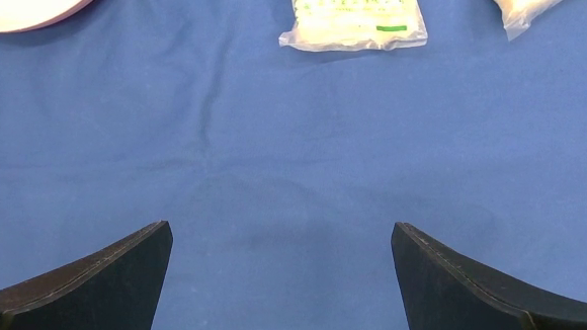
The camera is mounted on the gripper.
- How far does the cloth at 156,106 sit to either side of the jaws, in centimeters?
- left: 9.0 centimeters
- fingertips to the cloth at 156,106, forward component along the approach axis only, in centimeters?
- 13.2 centimeters
